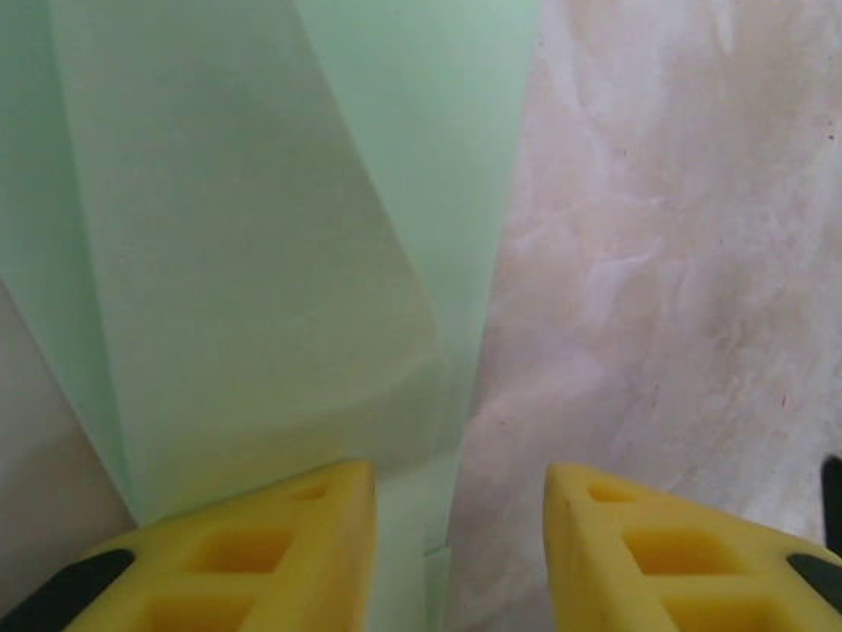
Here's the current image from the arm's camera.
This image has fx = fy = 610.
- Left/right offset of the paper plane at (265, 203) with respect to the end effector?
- Left 2.3 cm
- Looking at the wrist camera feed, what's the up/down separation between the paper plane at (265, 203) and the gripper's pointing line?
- Up 4.8 cm
